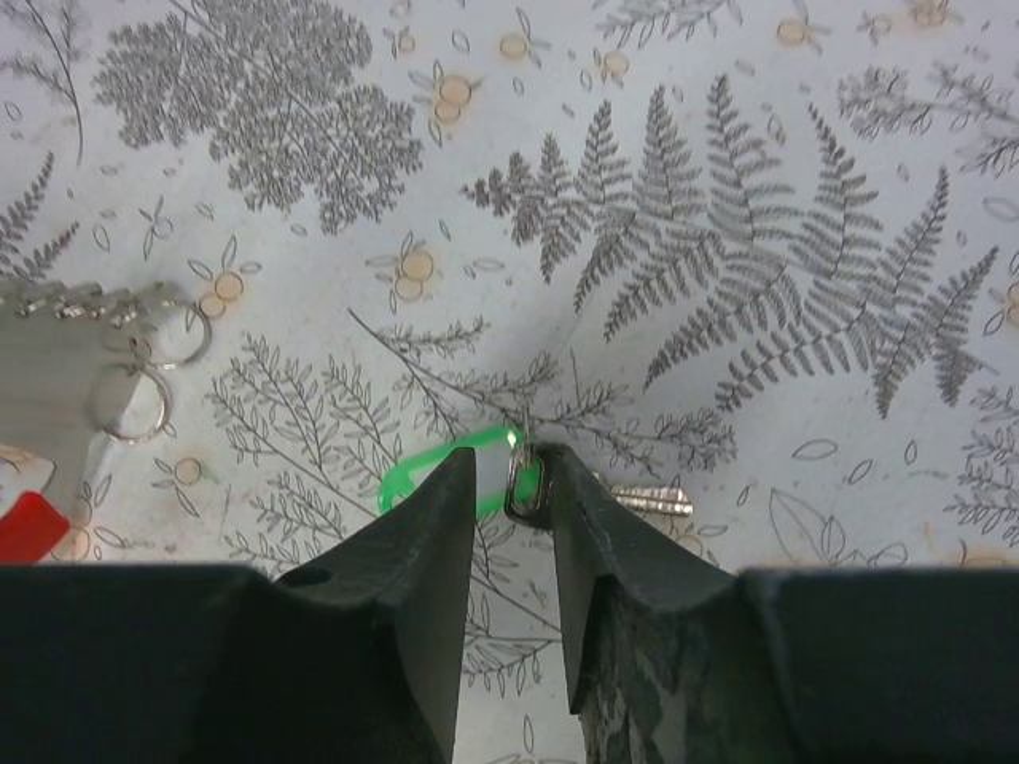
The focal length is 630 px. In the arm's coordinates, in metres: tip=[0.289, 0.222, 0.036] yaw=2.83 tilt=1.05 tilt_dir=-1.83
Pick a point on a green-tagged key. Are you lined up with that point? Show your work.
Green-tagged key: at (494, 444)
Spot straight below the gripper: (522, 472)
Offset right in the picture ≈ -0.008 m
Offset up in the picture ≈ 0.008 m
Picture right, in the arm's axes = (cos(yaw), sin(yaw)) = (cos(2.83), sin(2.83)) = (-0.952, 0.307)
Picture up, in the arm's axes = (-sin(yaw), cos(yaw)) = (-0.307, -0.952)
Move = offset right × picture right + offset up × picture up = -0.008 × (-0.952, 0.307) + 0.008 × (-0.307, -0.952) = (0.005, -0.010) m
Goal = tip + move = (0.289, 0.222) + (0.005, -0.010) = (0.294, 0.212) m
Length of the move = √(0.005² + (-0.010)²) = 0.011 m
Lined up (within 0.02 m)? 0.011 < 0.02, so yes
